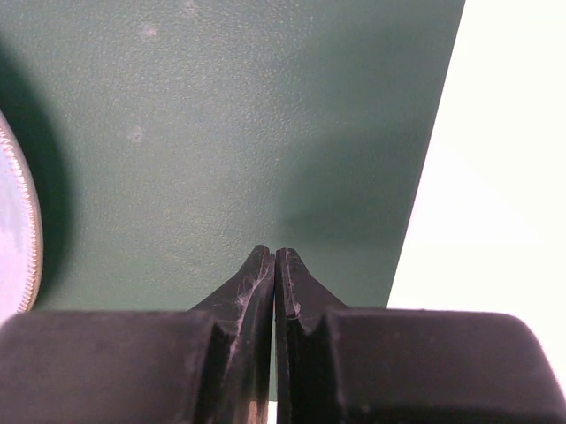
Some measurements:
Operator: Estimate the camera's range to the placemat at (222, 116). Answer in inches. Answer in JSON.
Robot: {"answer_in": 6.3}
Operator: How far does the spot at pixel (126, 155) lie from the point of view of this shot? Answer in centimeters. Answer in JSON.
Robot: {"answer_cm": 16.5}
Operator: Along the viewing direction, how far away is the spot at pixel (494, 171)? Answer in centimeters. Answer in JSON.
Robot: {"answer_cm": 16.7}
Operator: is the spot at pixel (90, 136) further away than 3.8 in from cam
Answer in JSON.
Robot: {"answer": true}
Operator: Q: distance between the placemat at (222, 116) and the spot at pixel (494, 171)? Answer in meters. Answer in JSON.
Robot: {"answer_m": 0.133}
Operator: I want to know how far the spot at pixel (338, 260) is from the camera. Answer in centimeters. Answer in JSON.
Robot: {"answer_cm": 18.7}
